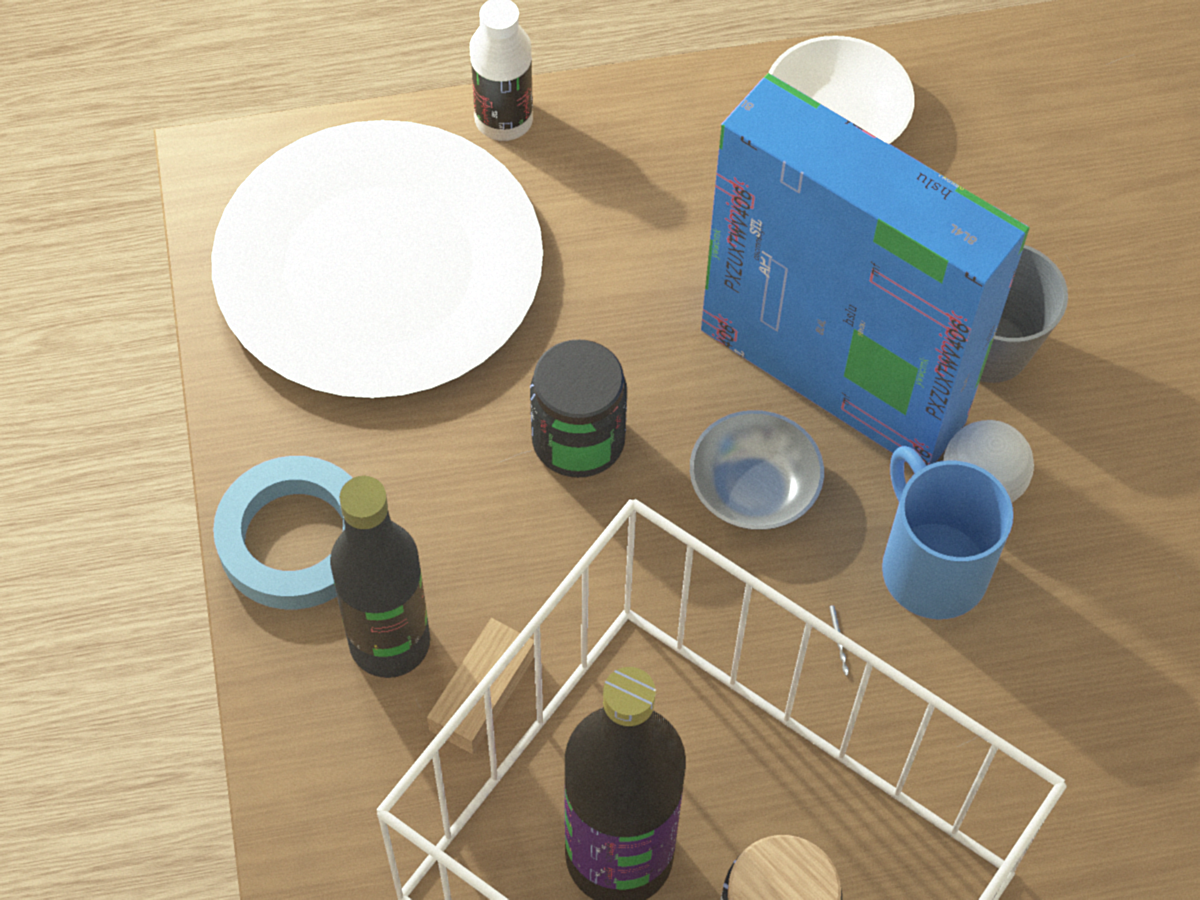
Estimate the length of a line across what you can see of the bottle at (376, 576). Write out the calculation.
Actual size ≈ 5.9 cm
Opposite edges: (334, 585), (420, 567)
Size in the image = √((420 - 334)² + (585 - 567)²) = 88 px
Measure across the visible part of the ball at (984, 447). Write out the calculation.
Actual size ≈ 6.3 cm
Opposite edges: (958, 431), (1031, 477)
Size in the image = √((1031 - 958)² + (477 - 431)²) = 86 px
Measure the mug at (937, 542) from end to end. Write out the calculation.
Actual size ≈ 12.2 cm
Opposite edges: (919, 615), (959, 461)
Size in the image = √((959 - 919)² + (615 - 461)²) = 159 px
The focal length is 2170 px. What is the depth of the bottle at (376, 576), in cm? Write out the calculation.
Distance = focal length · actual size / size in the image = 2170 · 5.9 / 88 = 145.5 cm
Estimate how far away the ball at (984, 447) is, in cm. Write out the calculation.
Distance = focal length · actual size / size in the image = 2170 · 6.3 / 86 = 159.0 cm
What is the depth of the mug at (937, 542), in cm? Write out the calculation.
Distance = focal length · actual size / size in the image = 2170 · 12.2 / 159 = 166.5 cm
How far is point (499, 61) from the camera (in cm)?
172.1
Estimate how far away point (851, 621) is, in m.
1.604
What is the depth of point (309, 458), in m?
1.637
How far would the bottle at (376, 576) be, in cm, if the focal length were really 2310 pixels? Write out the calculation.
Distance = focal length · actual size / size in the image = 2310 · 5.9 / 88 = 154.9 cm
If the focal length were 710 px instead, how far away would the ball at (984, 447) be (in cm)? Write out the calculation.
Distance = focal length · actual size / size in the image = 710 · 6.3 / 86 = 52.0 cm
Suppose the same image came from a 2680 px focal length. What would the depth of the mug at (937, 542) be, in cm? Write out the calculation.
Distance = focal length · actual size / size in the image = 2680 · 12.2 / 159 = 205.6 cm
